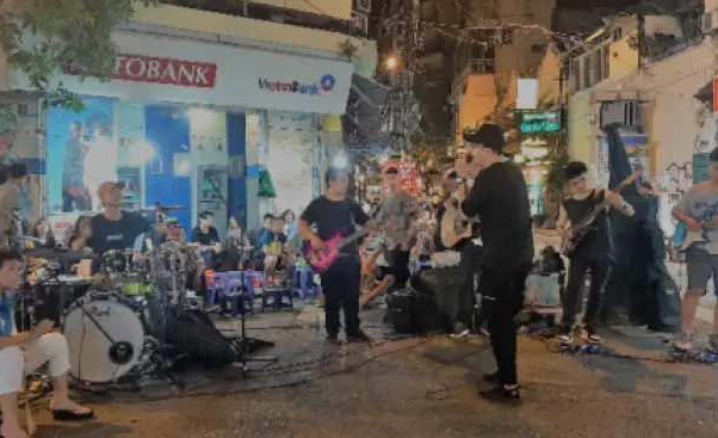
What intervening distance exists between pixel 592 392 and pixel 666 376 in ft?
3.18

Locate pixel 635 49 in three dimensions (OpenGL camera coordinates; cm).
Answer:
(963, 591, -2662)

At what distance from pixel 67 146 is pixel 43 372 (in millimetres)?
6696

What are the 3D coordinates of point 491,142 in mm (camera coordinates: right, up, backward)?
(1097, 630, -6311)

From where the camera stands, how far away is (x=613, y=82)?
28124 mm

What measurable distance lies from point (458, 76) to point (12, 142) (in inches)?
1976

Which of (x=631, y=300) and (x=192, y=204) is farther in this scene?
(x=192, y=204)

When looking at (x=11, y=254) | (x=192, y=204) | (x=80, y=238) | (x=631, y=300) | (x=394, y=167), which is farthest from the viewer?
(x=192, y=204)

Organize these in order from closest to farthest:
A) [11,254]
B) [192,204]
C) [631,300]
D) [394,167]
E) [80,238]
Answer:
[11,254], [80,238], [631,300], [394,167], [192,204]

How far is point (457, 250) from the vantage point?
8.98 m

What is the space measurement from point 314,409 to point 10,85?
778 cm

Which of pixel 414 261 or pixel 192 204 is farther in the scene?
pixel 192 204

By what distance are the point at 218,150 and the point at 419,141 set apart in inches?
1404

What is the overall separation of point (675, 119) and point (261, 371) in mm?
19994

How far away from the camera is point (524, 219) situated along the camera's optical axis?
245 inches

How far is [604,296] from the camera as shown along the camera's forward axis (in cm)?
917

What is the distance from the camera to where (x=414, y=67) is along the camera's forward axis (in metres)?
32.7

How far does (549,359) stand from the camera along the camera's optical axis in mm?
7521

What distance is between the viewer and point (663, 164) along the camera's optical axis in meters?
24.2

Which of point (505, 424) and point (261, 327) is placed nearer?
point (505, 424)

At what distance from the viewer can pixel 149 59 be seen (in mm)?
13076

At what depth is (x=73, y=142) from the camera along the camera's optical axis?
12.7 metres

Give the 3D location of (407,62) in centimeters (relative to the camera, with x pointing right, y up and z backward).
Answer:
(177, 571, -2797)
